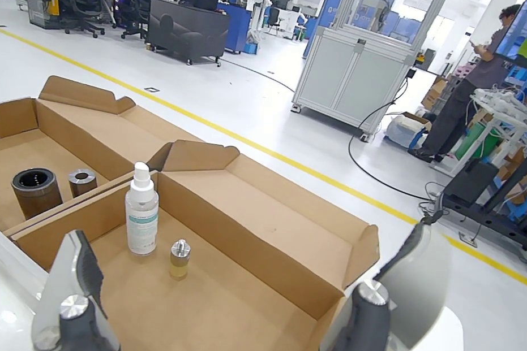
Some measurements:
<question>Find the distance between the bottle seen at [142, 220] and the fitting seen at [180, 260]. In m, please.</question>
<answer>0.070 m</answer>
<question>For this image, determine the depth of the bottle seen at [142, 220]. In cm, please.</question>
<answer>34.6 cm</answer>
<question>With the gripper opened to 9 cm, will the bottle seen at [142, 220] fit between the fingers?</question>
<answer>yes</answer>
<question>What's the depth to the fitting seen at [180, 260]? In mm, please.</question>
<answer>351 mm</answer>
